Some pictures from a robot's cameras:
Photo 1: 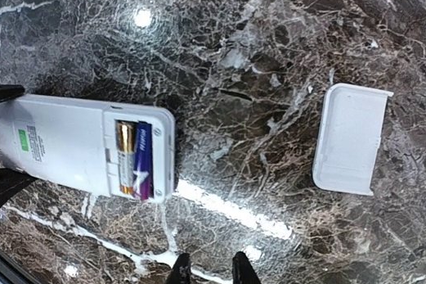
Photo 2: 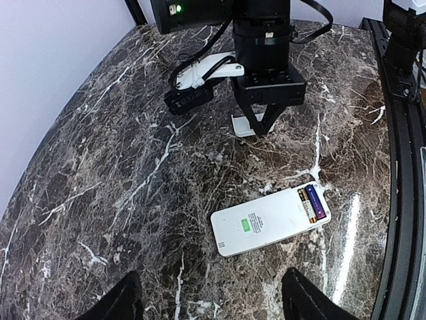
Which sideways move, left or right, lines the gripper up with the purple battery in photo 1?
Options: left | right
left
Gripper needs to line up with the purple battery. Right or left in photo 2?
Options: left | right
right
